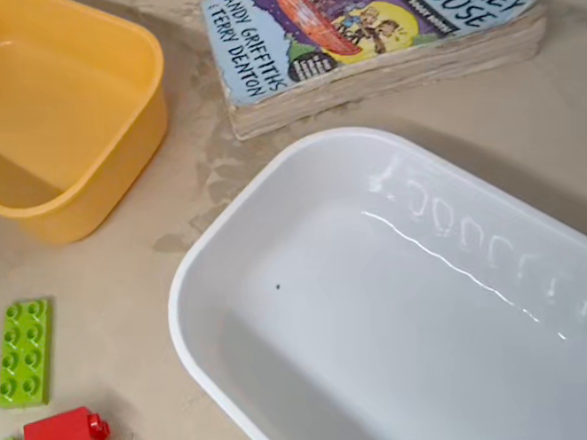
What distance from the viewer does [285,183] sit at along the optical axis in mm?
367

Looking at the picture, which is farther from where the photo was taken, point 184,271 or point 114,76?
point 114,76

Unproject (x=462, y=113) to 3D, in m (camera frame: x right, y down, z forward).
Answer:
(0.101, -0.067, 0.445)

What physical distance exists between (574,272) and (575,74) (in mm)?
162

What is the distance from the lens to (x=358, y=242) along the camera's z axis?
1.311 ft

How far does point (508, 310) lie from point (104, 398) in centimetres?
23.2

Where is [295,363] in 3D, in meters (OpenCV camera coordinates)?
(-0.004, 0.077, 0.371)

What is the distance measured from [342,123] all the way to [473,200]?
0.12m

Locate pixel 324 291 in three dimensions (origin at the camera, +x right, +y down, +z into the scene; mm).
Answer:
(13, 39, 388)

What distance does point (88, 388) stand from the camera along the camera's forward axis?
36.8 cm

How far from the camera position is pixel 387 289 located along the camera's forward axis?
38.8 centimetres

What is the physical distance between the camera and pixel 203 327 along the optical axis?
0.34 meters

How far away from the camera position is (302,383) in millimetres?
366

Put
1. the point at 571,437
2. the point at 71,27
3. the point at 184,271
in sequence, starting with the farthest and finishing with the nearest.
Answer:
the point at 71,27
the point at 571,437
the point at 184,271

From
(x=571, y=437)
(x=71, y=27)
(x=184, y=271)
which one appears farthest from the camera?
(x=71, y=27)

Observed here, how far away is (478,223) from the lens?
0.36 m

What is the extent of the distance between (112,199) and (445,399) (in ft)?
0.75

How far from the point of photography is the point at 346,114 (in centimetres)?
44.9

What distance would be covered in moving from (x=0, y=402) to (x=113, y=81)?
25.2 centimetres

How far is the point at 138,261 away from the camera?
1.341ft

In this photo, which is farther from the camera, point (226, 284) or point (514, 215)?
point (226, 284)

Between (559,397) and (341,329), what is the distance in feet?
0.34
